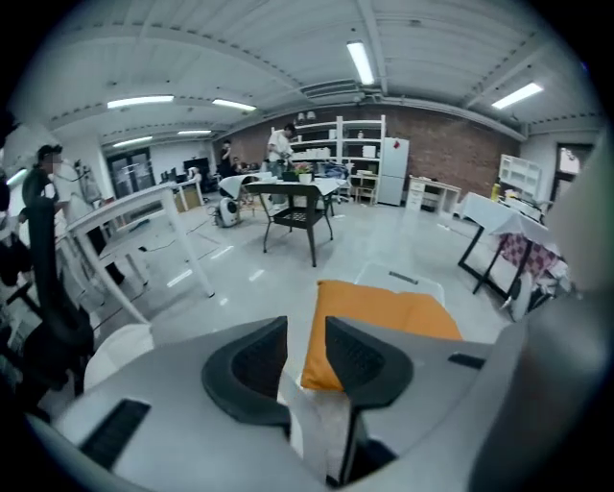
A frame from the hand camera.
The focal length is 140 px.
viewer distance to the spot at x=229, y=233 (cm) ... 188
depth at the spot at x=304, y=353 (cm) ... 64
depth reading for the spot at x=340, y=263 (cm) ... 128
the spot at x=396, y=233 depth (cm) ... 181
closer one (the spot at x=363, y=312, the spot at x=249, y=149) ... spot at x=363, y=312
